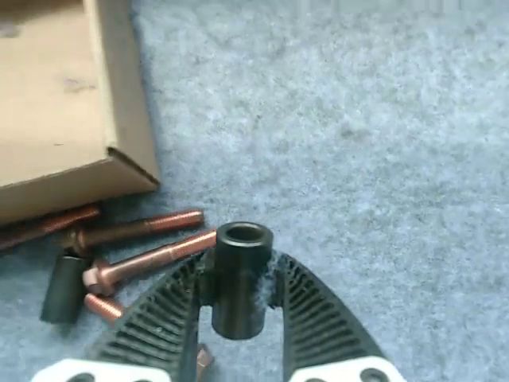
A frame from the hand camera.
Question: Hey, how wide's the sleeve?
Answer: 2.4 cm

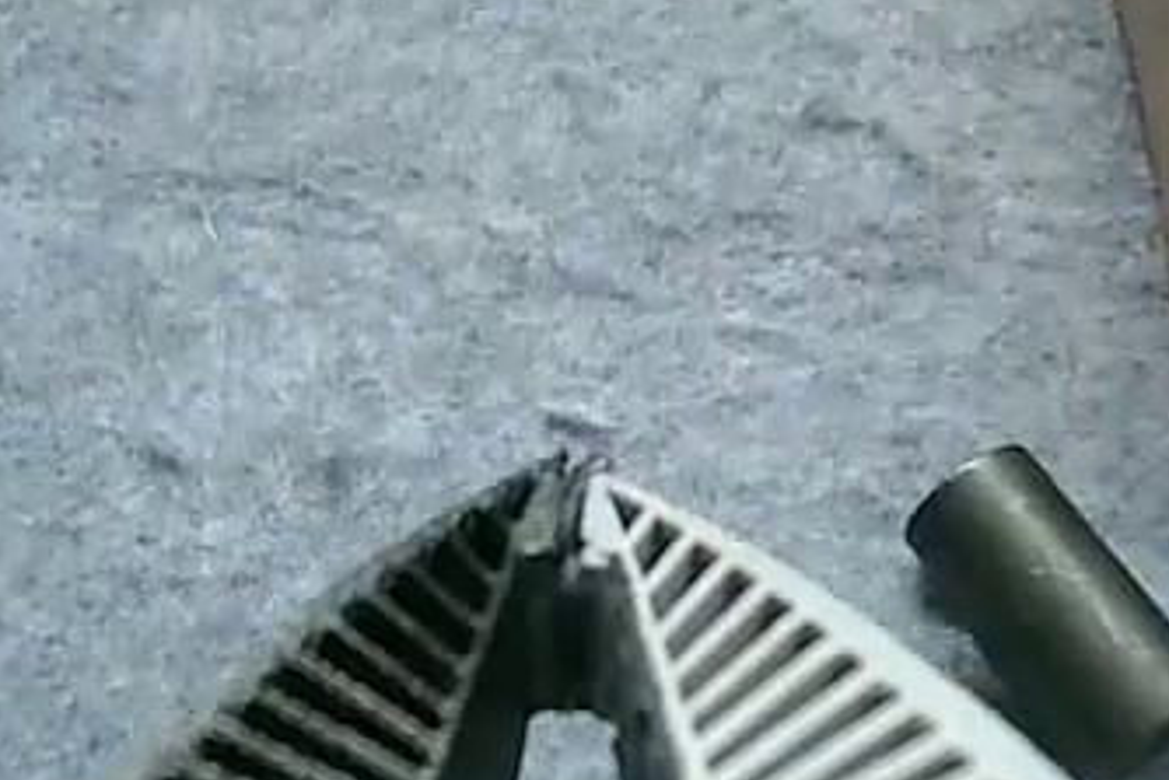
Question: Hey, how wide's the bare sleeve?
Answer: 1.8 cm

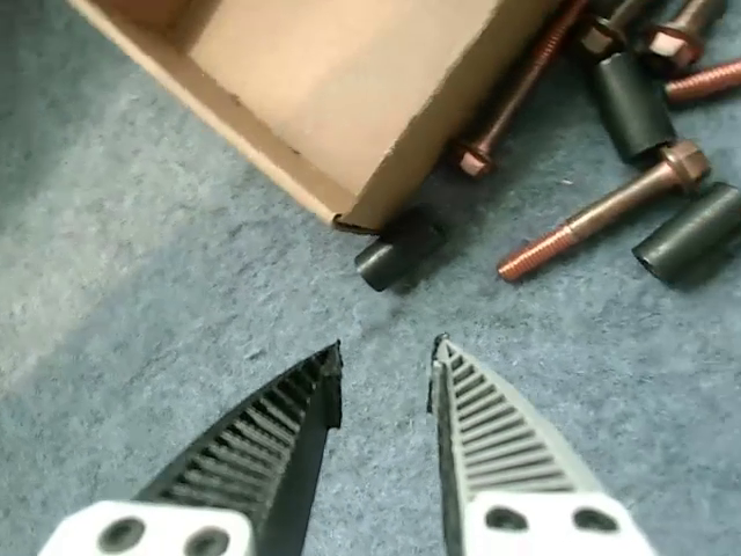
Question: Hey, how wide's the corner sleeve?
Answer: 1.9 cm

